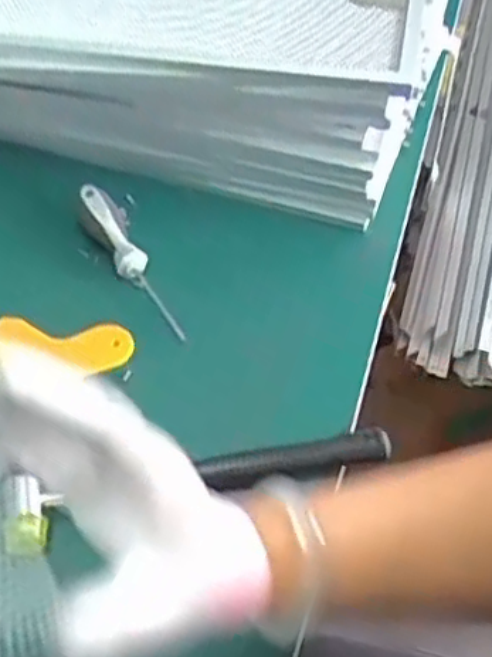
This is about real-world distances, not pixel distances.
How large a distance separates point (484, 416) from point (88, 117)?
783mm

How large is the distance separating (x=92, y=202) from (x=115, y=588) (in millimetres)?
388

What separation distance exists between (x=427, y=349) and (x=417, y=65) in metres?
0.25

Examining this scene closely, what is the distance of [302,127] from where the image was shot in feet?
2.12

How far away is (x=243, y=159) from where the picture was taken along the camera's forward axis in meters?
0.68

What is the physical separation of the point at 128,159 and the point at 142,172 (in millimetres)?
14

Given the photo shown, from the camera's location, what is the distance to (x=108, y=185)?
28.30 inches

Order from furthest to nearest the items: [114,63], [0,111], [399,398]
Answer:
[399,398]
[0,111]
[114,63]

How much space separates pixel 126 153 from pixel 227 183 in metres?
0.08

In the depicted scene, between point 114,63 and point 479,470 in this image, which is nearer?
point 479,470

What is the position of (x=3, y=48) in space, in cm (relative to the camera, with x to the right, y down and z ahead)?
(-16.8, -19.1, 65.1)

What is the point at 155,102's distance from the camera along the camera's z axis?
0.66 metres

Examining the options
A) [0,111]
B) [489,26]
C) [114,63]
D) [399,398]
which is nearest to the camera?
[114,63]

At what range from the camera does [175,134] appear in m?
0.68

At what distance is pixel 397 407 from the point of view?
1.25m

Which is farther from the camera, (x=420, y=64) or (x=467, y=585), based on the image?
(x=420, y=64)

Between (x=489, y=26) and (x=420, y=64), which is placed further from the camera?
(x=489, y=26)

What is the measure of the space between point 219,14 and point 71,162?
232 mm

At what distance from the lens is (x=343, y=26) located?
732 mm

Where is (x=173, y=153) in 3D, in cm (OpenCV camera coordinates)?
(-5.4, -12.9, 69.2)

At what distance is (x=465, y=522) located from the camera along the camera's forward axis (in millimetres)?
417

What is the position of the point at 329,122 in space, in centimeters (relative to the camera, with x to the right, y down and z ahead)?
(6.0, -14.3, 64.1)

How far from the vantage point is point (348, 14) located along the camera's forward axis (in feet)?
2.38
